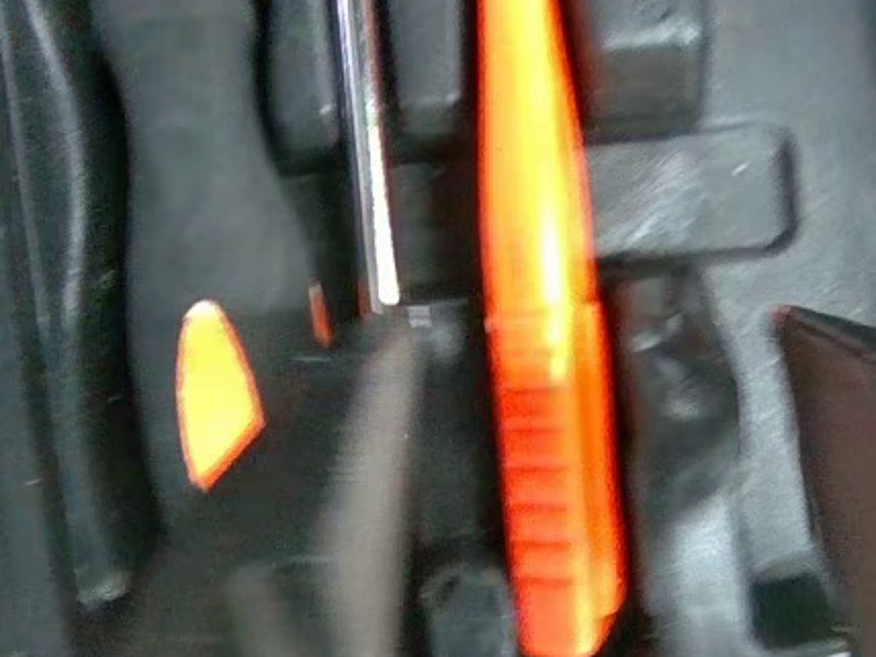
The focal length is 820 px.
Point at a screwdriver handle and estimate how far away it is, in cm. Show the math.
Pixel: (217, 238)
Endpoints: (127, 250), (302, 230)
Size in pixels = √((302 - 127)² + (250 - 230)²) = 176 px
Real size ≈ 2.0 cm
Depth = focal length × real size / size in pixels = 820 × 2.0 / 176 = 9.3 cm
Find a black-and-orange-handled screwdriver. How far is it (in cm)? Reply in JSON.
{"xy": [549, 361], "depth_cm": 10.1}
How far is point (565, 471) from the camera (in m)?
0.102
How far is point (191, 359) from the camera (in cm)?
9.4
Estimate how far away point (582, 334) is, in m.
0.104
